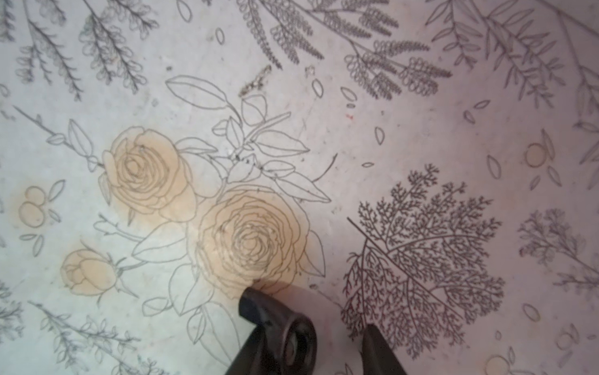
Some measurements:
In this image, the depth of point (x=361, y=98) is roughly 3.5 in.
The camera depth at point (x=77, y=363) is 4.1 in.
From where the picture was taken, point (x=178, y=111) is about 3.6 in away.
The real-world distance between point (x=178, y=111) and point (x=40, y=133) is approximately 1.8 in.
